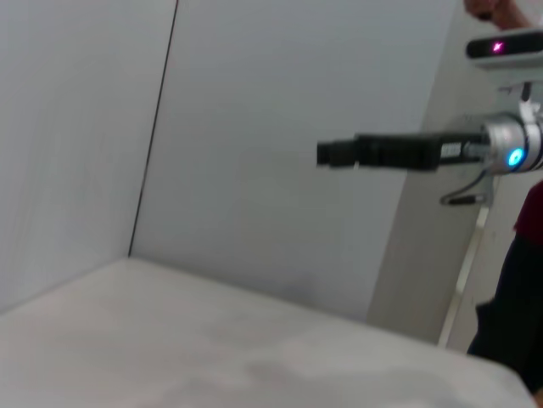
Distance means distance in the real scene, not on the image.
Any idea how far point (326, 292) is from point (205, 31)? 17.6 inches
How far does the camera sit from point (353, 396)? 23.0 inches
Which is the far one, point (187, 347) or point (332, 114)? point (332, 114)
